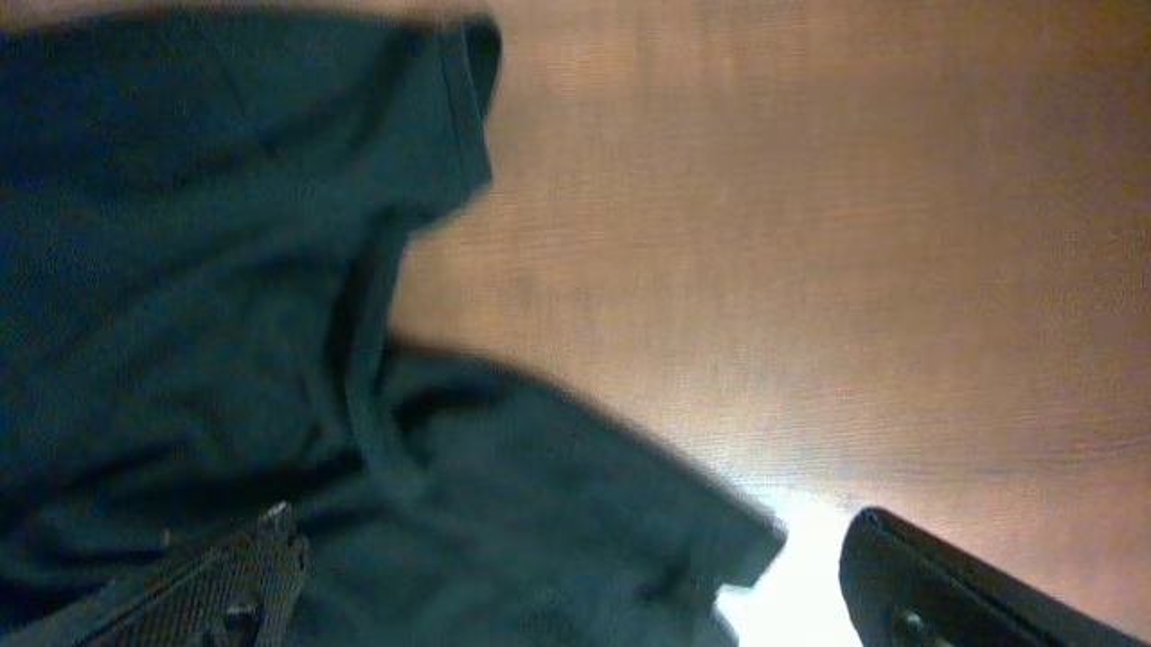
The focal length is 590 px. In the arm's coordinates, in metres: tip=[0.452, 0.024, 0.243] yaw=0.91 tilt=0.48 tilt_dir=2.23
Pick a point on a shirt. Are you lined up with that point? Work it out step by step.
Shirt: pixel (218, 270)
Where the gripper would land: (517, 396)
Gap right in the picture ≈ -0.166 m
Gap up in the picture ≈ 0.071 m
Picture right, in the arm's axes = (cos(yaw), sin(yaw)) = (cos(0.91), sin(0.91)) = (0.614, 0.790)
Picture up, in the arm's axes = (-sin(yaw), cos(yaw)) = (-0.790, 0.614)
Move = gap right · picture right + gap up · picture up = -0.166 · (0.614, 0.790) + 0.071 · (-0.790, 0.614) = (-0.158, -0.088) m
Goal = tip + move = (0.452, 0.024) + (-0.158, -0.088) = (0.294, -0.064) m
Length of the move = √((-0.158)² + (-0.088)²) = 0.181 m
Lined up (within 0.02 m)? 0.181 ≥ 0.02, so no
